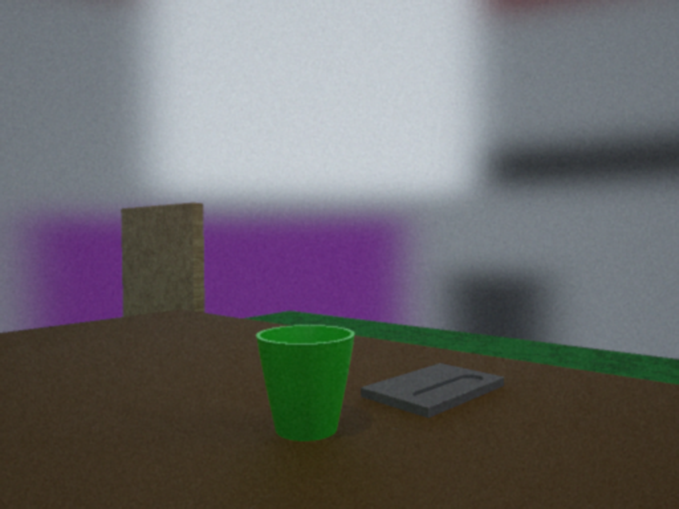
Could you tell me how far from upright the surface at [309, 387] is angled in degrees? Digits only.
11
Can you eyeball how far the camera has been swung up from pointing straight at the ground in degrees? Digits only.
88
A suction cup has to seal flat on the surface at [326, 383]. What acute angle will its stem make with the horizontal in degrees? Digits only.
11
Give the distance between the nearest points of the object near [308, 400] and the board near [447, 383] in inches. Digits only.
2.5
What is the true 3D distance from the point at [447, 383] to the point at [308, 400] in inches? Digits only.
7.7
